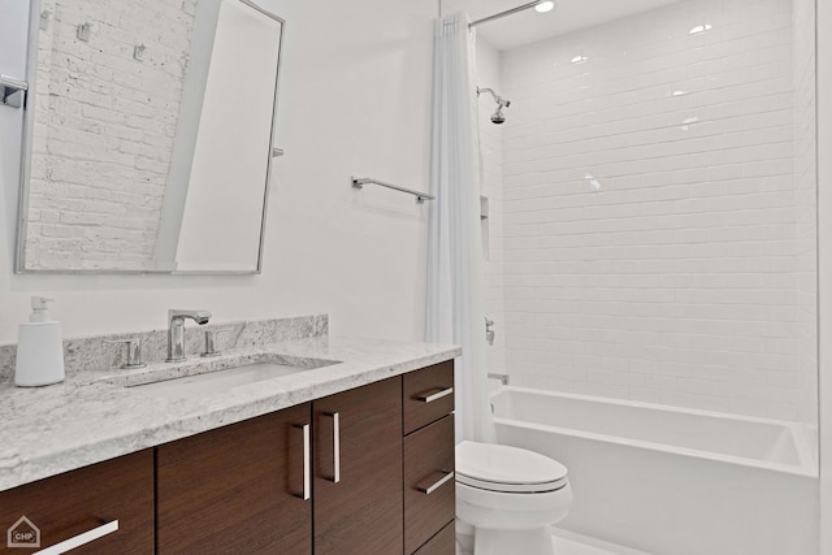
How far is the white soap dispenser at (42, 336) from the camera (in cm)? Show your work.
Endpoints: (40, 296), (39, 386)
Real size ≈ 17.3 cm
Size in pixels = √((40 - 39)² + (386 - 296)²) = 90 px
Focal length ≈ 510 px
Distance = focal length · real size / size in pixels = 510 · 17.3 / 90 = 98.0 cm
